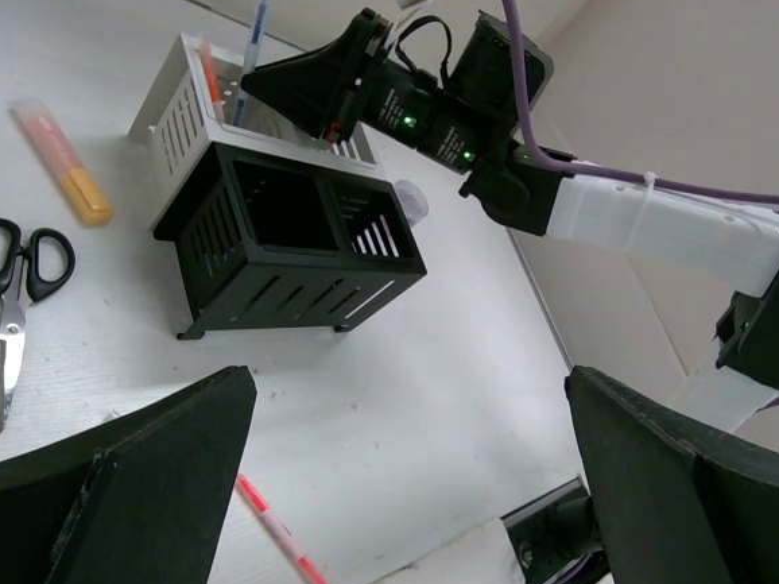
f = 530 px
Query: A gripper heading camera-left to come level with the scissors halts here. Which error is this, overshot or stopped short?
Result: stopped short
Query: Which direction, right or left, do you sweep the orange pen at x=90, y=204 to get it farther from the gripper, as the camera sees it?
Result: left
Query: If you number the objects in this photo along a horizontal line so that the red-orange pen at x=258, y=503 gets a smaller number than the scissors, do you start counting from the right or left?
Result: right
Query: Would the red-orange pen at x=258, y=503 be left of centre in a horizontally flipped copy of this image?
Result: no
